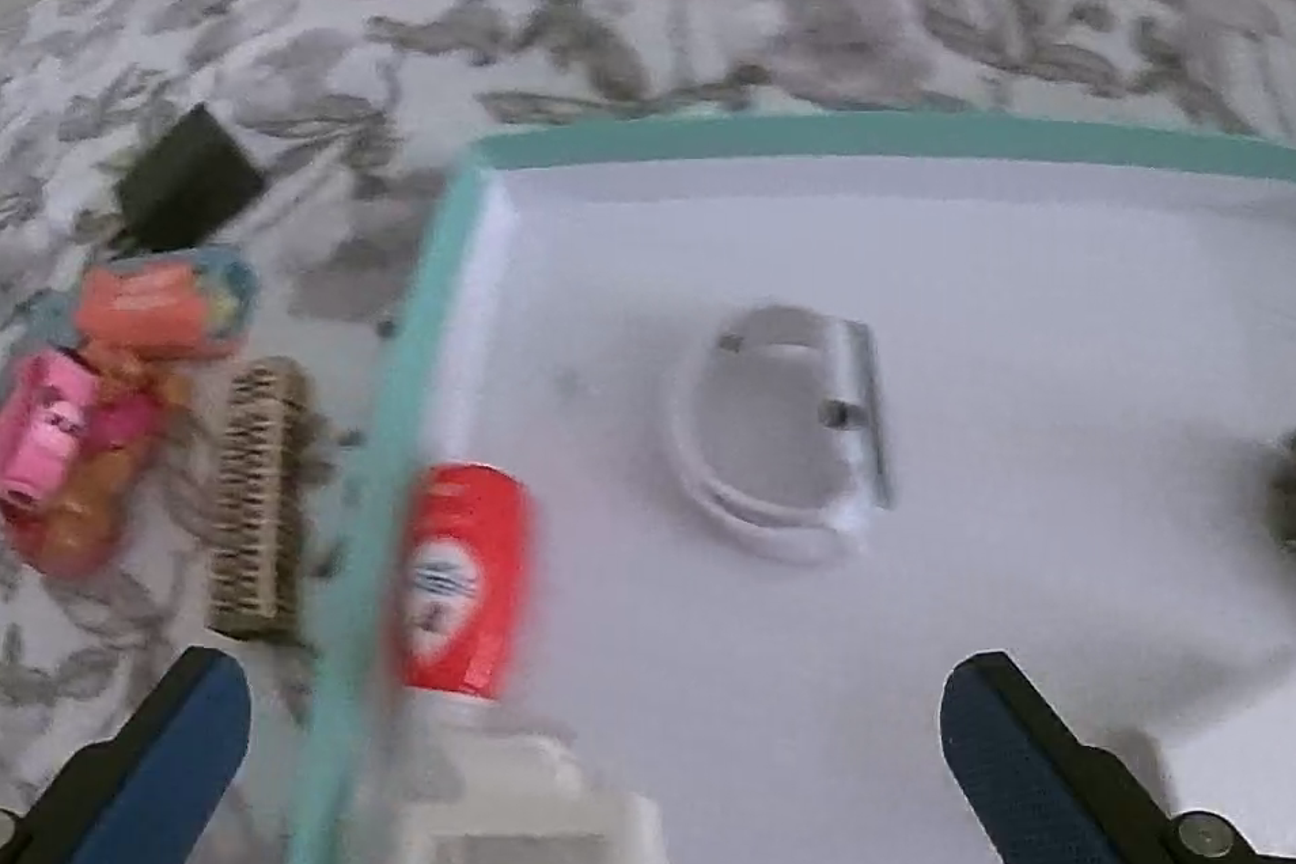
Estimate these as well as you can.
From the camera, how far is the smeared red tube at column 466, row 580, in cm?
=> 17.9 cm.
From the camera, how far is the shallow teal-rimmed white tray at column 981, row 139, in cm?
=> 19.5 cm.
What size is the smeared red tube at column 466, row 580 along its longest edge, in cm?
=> 5.3 cm.
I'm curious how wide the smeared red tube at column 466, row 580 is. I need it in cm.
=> 2.9 cm.
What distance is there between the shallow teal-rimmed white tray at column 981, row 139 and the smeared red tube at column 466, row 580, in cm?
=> 17.1 cm.
